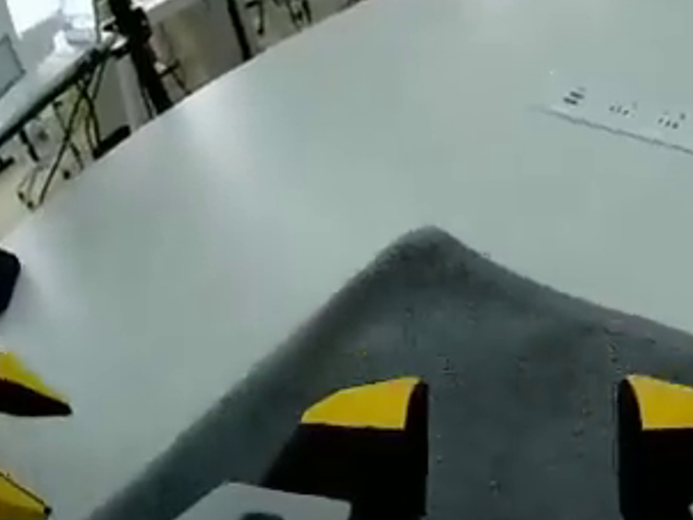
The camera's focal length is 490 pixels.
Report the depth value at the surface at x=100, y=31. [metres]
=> approximately 0.593m
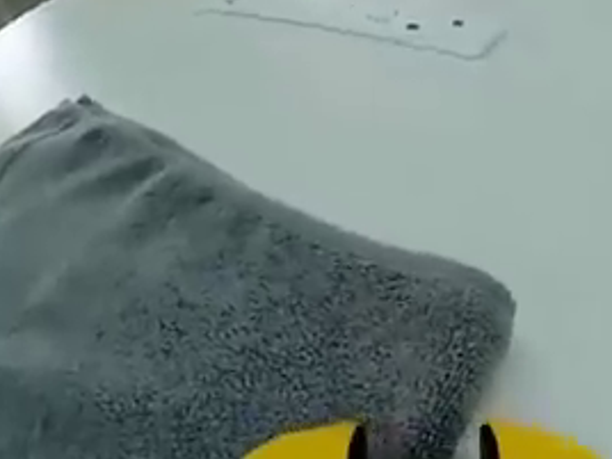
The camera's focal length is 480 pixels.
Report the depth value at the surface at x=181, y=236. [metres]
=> approximately 0.203m
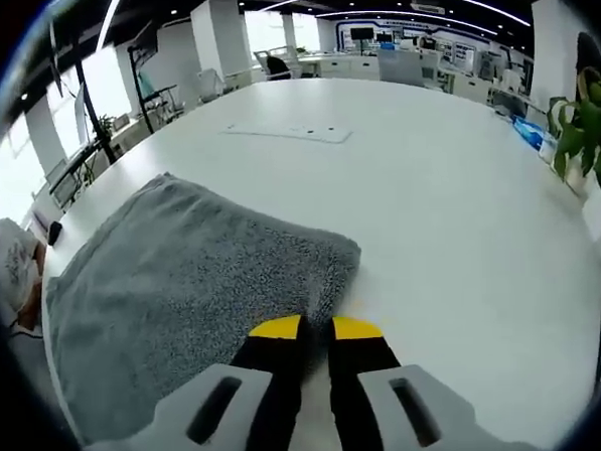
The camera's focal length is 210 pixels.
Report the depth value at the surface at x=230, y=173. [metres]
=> approximately 0.262m
